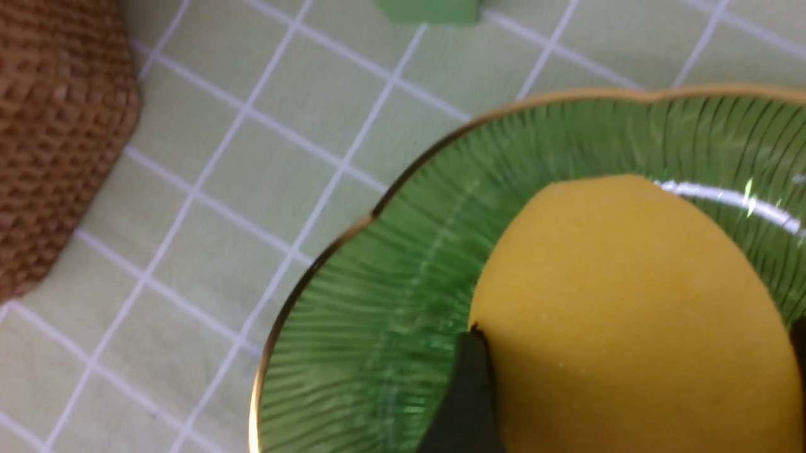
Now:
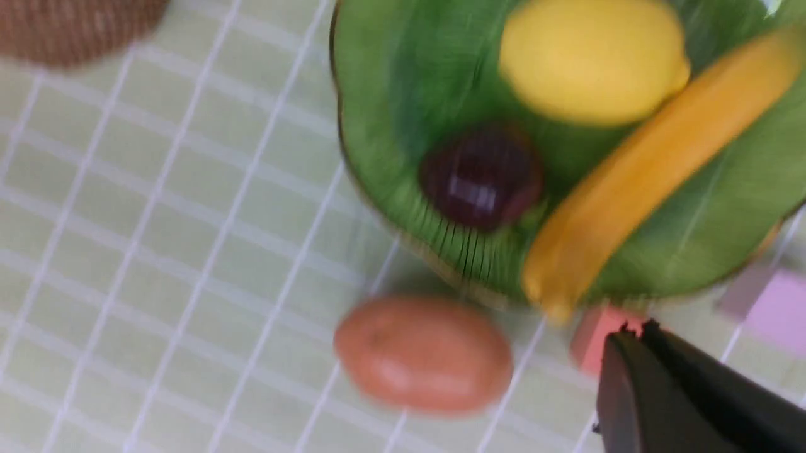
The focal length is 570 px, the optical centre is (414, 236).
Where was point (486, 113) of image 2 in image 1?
out of view
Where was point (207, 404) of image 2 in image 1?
out of view
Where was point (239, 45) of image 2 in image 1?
[156, 338]
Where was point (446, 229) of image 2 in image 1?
out of view
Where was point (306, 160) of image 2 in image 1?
out of view
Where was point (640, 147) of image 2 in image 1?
out of view
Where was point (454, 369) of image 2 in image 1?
out of view
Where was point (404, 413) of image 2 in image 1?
out of view
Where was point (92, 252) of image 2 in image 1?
out of view
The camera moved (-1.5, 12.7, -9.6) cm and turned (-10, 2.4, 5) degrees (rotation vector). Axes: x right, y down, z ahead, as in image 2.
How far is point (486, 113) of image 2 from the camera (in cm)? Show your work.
In image 1: out of view, so can't triangulate
Depth by eye ~ 32.1 cm
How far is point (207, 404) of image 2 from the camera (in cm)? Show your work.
In image 1: out of view, so can't triangulate
Depth by eye ~ 34.7 cm
